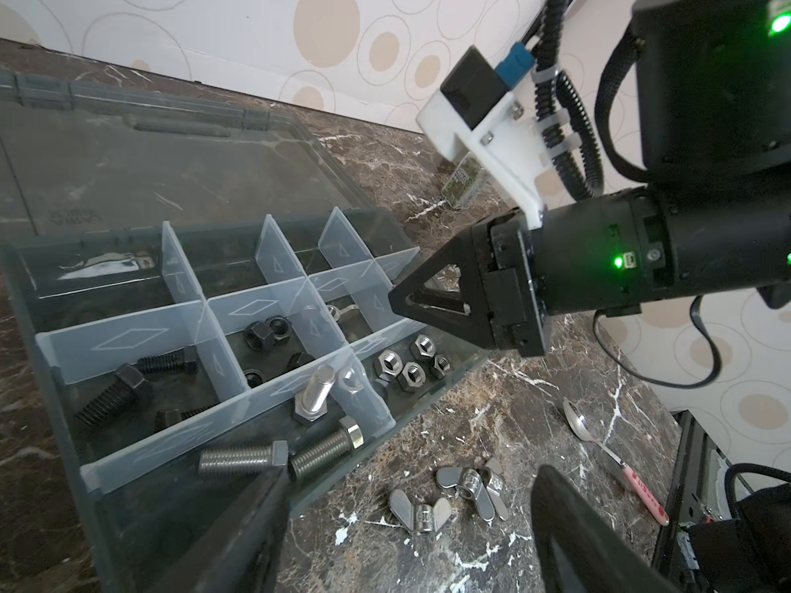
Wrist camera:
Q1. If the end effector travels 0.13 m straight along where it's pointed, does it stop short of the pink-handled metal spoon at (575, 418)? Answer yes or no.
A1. Yes

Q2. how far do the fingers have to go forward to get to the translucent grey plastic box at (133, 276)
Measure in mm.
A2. ~161 mm

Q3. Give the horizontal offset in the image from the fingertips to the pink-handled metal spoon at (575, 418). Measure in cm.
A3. 21.4 cm to the right

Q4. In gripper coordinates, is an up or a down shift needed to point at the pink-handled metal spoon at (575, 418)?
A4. Down

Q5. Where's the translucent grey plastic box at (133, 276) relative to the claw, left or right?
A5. Left

